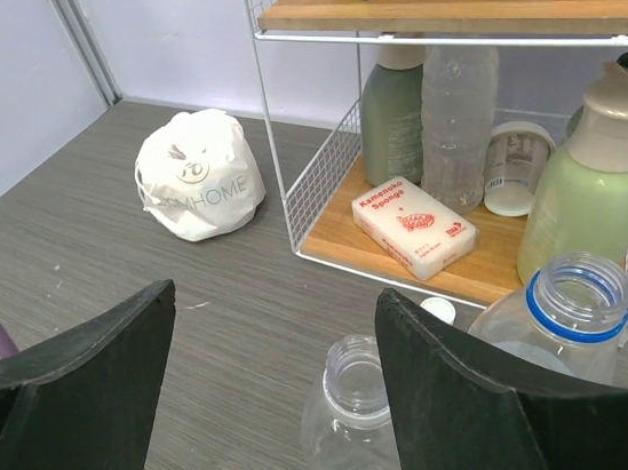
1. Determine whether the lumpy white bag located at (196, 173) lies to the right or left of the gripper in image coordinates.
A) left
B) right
A
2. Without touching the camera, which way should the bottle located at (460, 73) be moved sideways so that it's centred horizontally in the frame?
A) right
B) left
B
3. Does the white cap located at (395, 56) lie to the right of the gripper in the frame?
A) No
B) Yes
B
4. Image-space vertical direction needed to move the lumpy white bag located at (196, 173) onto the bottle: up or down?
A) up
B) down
A
